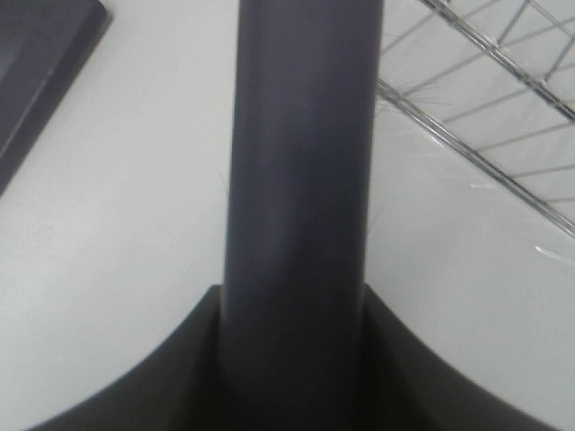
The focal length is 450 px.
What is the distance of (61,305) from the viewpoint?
292mm

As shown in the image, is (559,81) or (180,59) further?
(559,81)

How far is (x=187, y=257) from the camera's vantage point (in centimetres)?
30.7

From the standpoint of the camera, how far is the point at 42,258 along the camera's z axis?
28.9cm

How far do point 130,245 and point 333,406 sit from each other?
9.31 inches

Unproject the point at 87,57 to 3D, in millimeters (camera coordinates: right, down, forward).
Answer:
(-129, -102, 294)

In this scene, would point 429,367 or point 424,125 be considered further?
point 424,125

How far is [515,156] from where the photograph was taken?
36.4 cm

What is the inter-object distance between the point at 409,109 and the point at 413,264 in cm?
11.7

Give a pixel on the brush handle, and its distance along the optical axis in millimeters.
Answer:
(299,179), 90 millimeters

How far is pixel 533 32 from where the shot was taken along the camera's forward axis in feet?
1.208

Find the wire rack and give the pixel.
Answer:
(486, 108)

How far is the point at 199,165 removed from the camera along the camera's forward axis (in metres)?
0.309

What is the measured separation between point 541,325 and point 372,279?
0.149 meters

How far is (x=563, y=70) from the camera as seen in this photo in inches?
14.75

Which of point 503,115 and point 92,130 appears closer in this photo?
point 92,130

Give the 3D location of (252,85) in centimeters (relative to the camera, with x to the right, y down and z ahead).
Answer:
(-0.7, -2.7, 9.4)

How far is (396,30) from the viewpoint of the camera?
0.342 meters

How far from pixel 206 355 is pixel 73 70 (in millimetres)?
266
